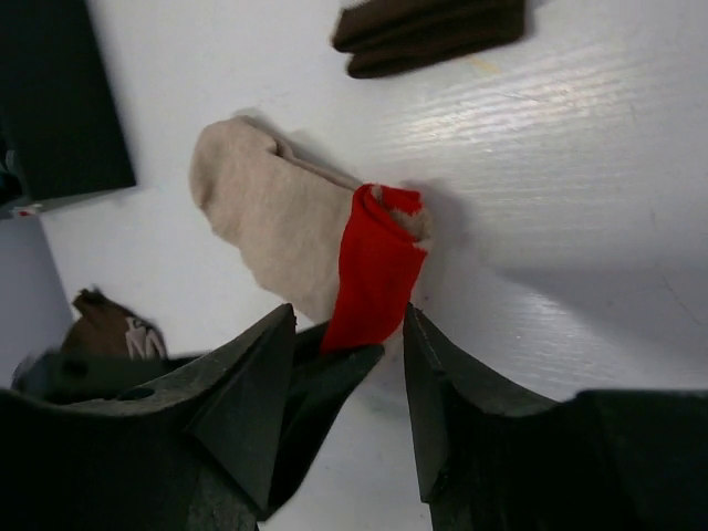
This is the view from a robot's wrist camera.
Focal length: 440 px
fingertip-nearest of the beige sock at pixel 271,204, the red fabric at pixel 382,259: red fabric
